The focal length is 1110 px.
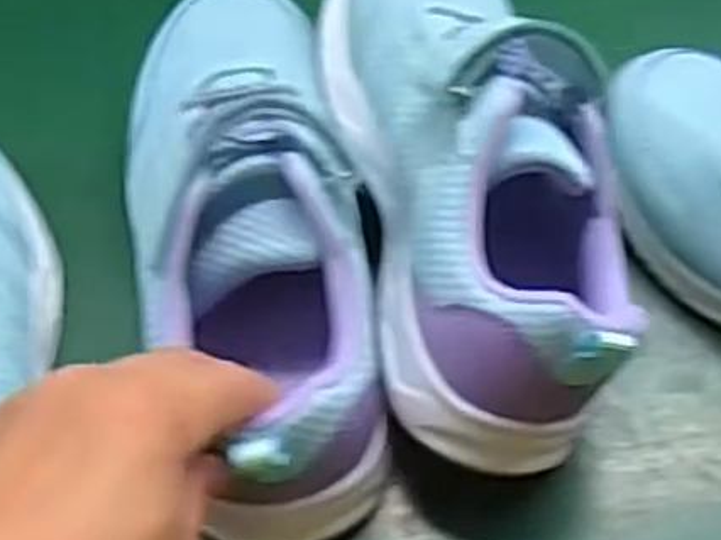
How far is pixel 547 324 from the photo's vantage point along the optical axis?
0.339m

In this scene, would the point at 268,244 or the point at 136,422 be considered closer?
the point at 136,422

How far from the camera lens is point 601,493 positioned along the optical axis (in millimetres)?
400

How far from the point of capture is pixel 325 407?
0.346 meters

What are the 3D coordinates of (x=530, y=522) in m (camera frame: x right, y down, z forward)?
(0.062, 0.092, 0.399)

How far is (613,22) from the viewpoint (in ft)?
3.524

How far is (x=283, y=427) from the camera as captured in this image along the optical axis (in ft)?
1.102

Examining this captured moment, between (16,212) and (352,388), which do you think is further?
(16,212)

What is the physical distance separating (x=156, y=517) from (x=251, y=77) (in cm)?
20.7

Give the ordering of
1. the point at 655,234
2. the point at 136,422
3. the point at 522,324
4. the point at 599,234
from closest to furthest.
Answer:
the point at 136,422 < the point at 522,324 < the point at 599,234 < the point at 655,234

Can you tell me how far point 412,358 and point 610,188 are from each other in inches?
3.65

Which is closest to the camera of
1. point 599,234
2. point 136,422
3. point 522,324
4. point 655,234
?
point 136,422

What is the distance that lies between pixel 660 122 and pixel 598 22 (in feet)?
2.186

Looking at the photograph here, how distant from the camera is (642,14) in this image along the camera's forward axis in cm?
106.4

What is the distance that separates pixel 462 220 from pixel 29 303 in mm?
170

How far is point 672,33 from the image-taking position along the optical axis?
3.488 ft

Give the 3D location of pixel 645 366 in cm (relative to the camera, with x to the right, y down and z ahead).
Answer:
(11.2, 3.8, 42.8)

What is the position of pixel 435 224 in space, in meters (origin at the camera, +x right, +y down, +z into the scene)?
(0.025, -0.015, 0.374)

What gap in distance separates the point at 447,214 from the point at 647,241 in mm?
114

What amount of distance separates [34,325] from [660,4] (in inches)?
31.56

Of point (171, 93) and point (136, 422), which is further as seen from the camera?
point (171, 93)

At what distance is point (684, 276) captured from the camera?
436 mm

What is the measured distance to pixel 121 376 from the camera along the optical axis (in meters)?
0.297
